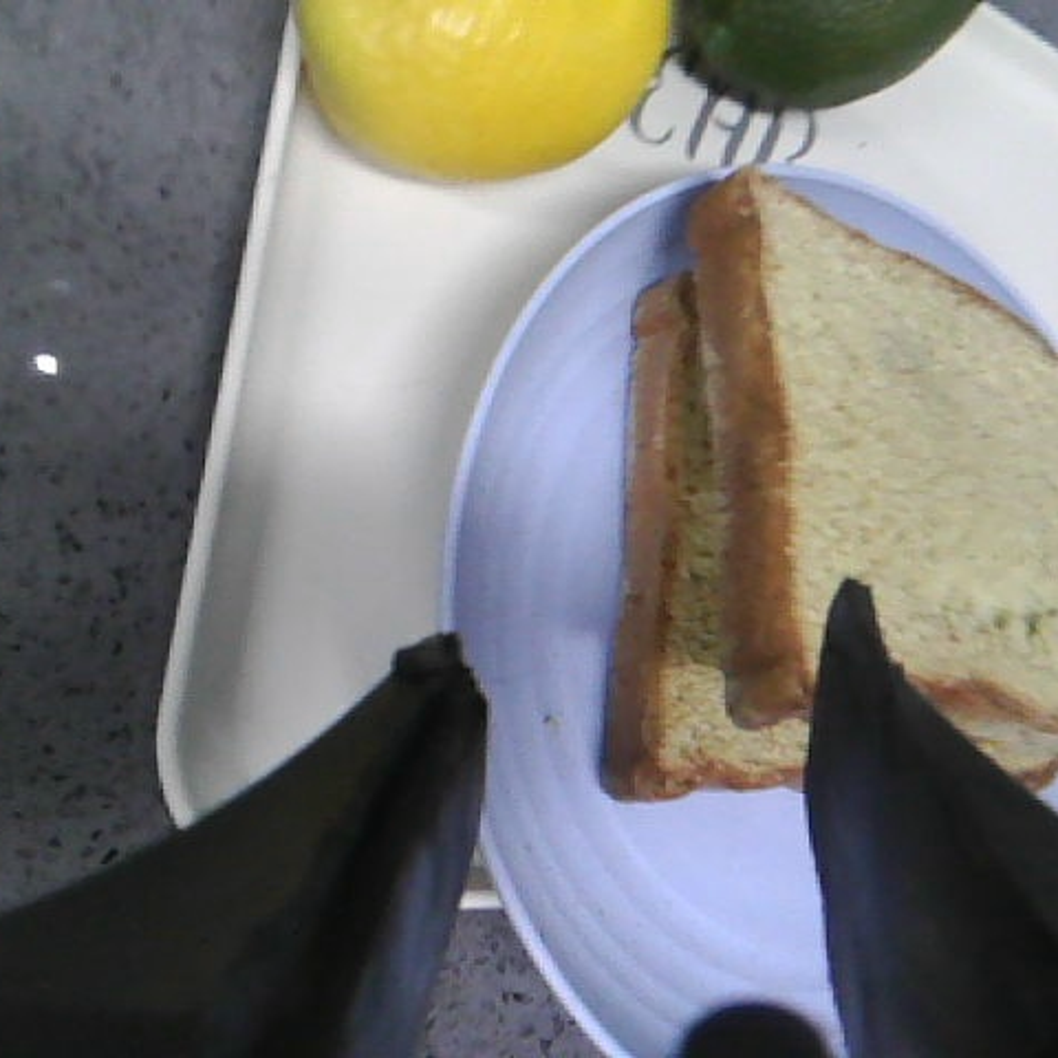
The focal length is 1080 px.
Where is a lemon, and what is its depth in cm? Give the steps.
Position in the image: (459, 89)
Edge pixels: (311, 89), (642, 89)
Size in the image = 642 - 311 = 331 px
Real size ~ 6.5 cm
Distance from the camera = focal length * real size / size in the image = 1080 * 6.5 / 331 = 21.2 cm
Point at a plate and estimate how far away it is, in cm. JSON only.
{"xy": [664, 913], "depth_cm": 23.0}
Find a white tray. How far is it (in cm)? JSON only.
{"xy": [386, 285], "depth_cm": 23.2}
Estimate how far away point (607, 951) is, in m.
0.211
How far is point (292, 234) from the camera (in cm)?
22.1
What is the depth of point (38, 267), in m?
0.198
